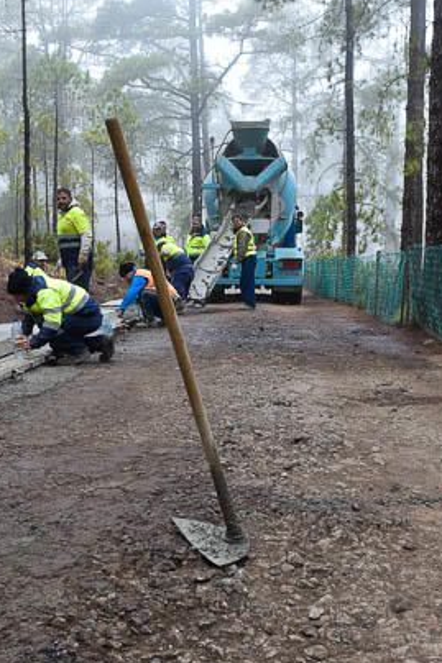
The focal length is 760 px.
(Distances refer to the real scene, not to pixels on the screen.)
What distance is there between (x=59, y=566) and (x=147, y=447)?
183 centimetres

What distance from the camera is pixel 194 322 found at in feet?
40.7

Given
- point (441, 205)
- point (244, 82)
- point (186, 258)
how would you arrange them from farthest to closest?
point (244, 82)
point (186, 258)
point (441, 205)

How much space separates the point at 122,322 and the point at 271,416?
722cm

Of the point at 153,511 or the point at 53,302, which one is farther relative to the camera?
the point at 53,302

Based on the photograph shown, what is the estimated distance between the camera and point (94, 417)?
5.61 metres

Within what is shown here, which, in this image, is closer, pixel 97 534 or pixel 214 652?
pixel 214 652

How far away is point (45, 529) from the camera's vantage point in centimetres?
330

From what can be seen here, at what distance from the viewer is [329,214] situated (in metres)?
26.8

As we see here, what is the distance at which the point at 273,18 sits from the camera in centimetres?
3790

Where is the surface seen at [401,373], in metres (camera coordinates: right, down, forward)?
(1.83, 0.44, 7.80)

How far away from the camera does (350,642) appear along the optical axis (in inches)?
93.8

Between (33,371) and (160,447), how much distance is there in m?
3.92

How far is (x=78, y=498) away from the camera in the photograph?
12.2ft

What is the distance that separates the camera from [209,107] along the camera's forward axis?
3870cm

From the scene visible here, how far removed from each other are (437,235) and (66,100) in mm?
28984

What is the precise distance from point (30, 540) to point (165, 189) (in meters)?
33.7

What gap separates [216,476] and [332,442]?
1.79 metres

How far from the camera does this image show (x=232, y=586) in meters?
2.74

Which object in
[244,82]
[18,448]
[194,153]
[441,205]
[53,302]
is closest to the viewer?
[18,448]

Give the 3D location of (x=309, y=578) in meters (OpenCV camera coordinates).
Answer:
(0.34, 0.94, 2.83)

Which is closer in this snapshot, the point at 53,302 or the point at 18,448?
the point at 18,448

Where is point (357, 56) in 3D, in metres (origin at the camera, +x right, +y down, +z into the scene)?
(4.37, -8.79, 25.89)
